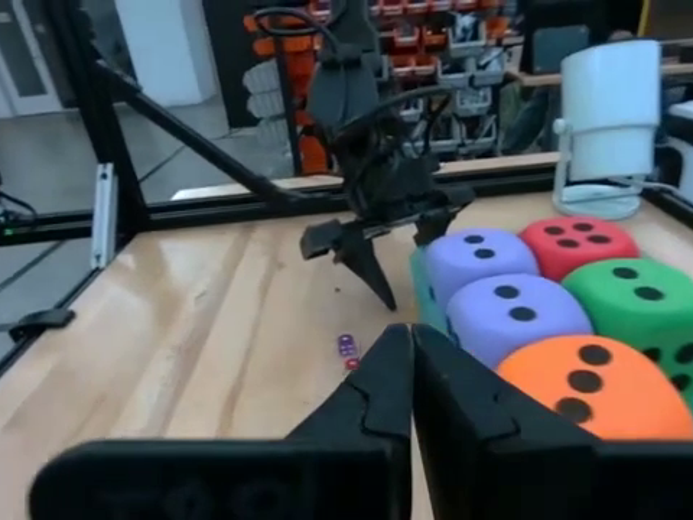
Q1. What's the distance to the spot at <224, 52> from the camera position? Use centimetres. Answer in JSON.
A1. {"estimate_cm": 391.3}

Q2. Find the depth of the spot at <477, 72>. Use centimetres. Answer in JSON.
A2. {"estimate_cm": 209.1}

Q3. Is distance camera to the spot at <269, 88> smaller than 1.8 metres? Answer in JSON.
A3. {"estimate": false}

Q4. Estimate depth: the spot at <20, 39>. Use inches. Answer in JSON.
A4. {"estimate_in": 184.4}

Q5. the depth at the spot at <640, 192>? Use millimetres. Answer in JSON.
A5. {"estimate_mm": 620}

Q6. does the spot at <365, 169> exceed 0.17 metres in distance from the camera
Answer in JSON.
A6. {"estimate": true}

